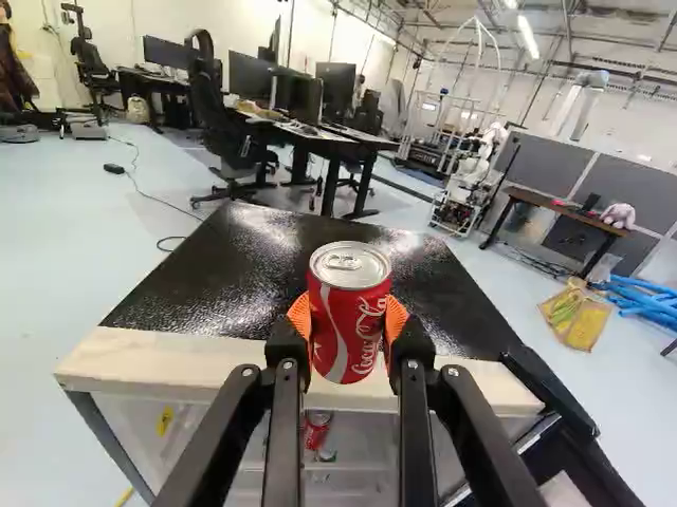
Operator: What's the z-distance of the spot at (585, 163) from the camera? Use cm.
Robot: 250.7 cm.
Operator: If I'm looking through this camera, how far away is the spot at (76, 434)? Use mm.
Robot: 719 mm.
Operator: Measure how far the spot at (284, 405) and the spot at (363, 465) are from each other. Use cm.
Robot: 56.5 cm.
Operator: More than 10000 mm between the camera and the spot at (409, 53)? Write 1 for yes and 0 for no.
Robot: 0
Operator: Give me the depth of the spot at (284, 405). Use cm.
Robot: 10.7 cm.
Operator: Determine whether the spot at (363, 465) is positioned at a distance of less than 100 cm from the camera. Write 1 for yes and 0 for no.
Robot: 1
